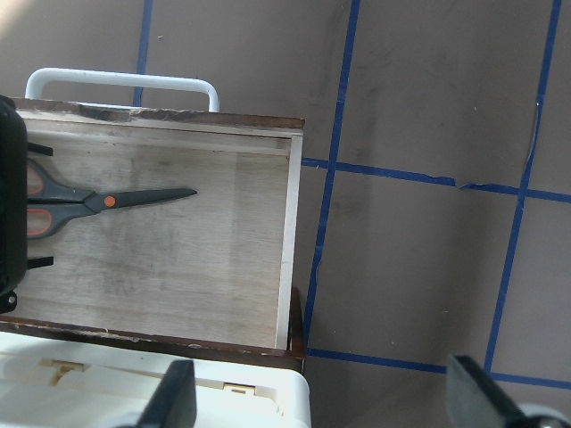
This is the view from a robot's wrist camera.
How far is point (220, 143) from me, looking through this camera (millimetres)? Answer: 363mm
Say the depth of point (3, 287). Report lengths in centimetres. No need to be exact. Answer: 25cm
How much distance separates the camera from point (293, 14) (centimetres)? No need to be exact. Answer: 48cm
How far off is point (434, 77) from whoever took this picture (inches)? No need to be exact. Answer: 19in
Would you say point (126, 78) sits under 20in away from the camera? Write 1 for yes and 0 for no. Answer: 1
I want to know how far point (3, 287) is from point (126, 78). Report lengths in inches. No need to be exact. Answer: 8in
